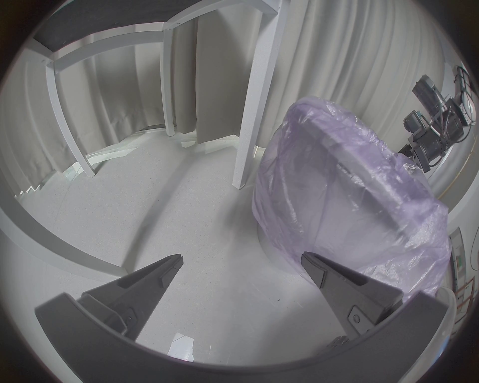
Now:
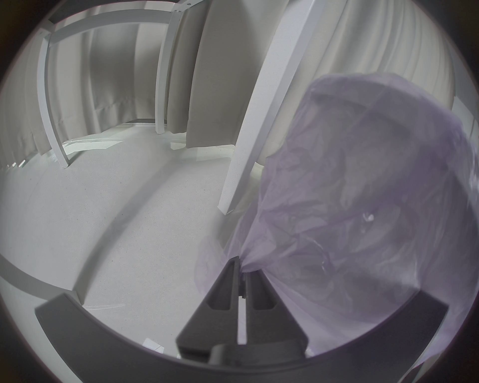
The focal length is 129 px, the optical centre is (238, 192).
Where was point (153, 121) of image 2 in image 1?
[162, 126]
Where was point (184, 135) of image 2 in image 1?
[193, 133]
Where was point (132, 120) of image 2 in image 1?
[143, 128]
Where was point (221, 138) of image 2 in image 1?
[225, 131]
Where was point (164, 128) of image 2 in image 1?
[174, 130]
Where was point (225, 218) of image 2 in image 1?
[239, 191]
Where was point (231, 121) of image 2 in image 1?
[231, 116]
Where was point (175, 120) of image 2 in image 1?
[184, 122]
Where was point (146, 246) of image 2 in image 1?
[182, 219]
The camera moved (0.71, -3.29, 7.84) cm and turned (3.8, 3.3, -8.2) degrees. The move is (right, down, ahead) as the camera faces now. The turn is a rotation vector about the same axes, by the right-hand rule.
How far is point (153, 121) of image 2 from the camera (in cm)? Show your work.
In image 1: (162, 126)
Lens distortion: too large to triangulate
Depth ≈ 39.2 cm
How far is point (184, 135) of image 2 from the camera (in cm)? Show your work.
In image 1: (193, 133)
Lens distortion: too large to triangulate
Depth ≈ 41.1 cm
